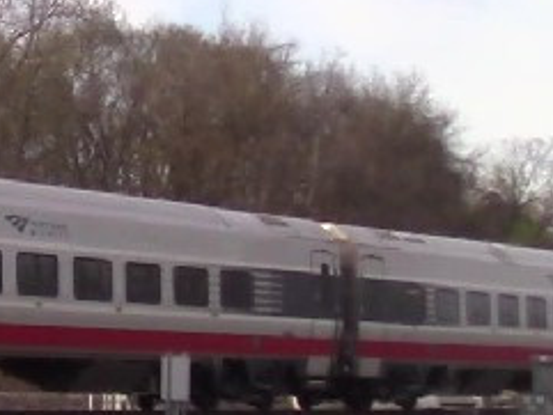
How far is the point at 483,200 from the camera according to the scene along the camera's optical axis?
2869 inches

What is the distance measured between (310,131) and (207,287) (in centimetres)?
3467

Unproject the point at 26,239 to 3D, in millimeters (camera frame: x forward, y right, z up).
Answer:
(23751, -3273, -420)

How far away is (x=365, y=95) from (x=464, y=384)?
33.4m

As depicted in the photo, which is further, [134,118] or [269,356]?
[134,118]

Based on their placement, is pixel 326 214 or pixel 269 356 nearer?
pixel 269 356

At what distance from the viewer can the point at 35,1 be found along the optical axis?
173ft

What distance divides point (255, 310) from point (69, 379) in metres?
3.61

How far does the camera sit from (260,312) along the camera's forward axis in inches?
1079

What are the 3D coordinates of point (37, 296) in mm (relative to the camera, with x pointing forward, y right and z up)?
(23716, -3119, -1169)

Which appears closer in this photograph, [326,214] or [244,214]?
[244,214]

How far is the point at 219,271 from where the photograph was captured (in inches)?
1054

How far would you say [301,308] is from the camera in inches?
1112

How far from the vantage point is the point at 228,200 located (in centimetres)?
5605

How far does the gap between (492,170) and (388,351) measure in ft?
158

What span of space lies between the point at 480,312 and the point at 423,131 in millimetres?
33528

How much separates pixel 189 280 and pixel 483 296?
26.8ft

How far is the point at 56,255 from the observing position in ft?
79.0

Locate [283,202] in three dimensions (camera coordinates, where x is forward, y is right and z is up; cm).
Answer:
(5853, 21, 14)

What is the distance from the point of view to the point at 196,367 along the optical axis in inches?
1054

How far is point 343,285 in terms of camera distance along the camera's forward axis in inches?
1159
